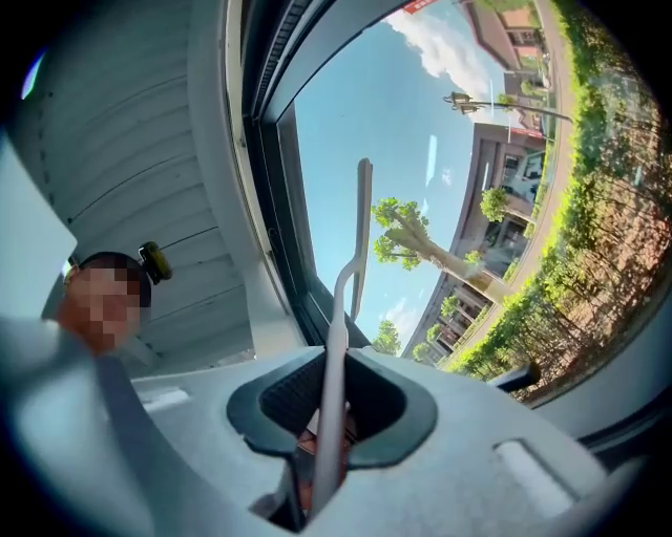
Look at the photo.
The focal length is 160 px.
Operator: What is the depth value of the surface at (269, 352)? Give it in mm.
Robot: 610 mm.
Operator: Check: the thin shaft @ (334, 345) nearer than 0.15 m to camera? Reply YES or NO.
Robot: YES.
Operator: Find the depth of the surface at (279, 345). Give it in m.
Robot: 0.642 m.
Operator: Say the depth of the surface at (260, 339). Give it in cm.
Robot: 66.2 cm.
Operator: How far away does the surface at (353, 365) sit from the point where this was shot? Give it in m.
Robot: 0.089 m.
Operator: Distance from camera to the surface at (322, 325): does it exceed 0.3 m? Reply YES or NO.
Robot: YES.
